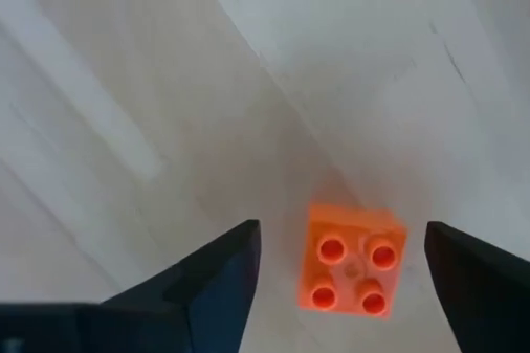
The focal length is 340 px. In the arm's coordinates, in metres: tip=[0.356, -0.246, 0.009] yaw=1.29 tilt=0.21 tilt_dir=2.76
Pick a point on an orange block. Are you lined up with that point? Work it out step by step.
Orange block: pixel (354, 274)
Going straight down, the gripper lands at: (341, 244)
Error right in the image ≈ 0.005 m
Error up in the image ≈ -0.011 m
Image right, in the arm's axes = (cos(yaw), sin(yaw)) = (cos(1.29), sin(1.29)) = (0.277, 0.961)
Image up, in the arm's axes = (-sin(yaw), cos(yaw)) = (-0.961, 0.277)
Move = error right × image right + error up × image up = 0.005 × (0.277, 0.961) + (-0.011) × (-0.961, 0.277) = (0.012, 0.002) m
New position = tip + move = (0.356, -0.246) + (0.012, 0.002) = (0.368, -0.244) m
Length of the move = √(0.012² + 0.002²) = 0.012 m
Lined up (within 0.02 m)? 0.012 < 0.02, so yes
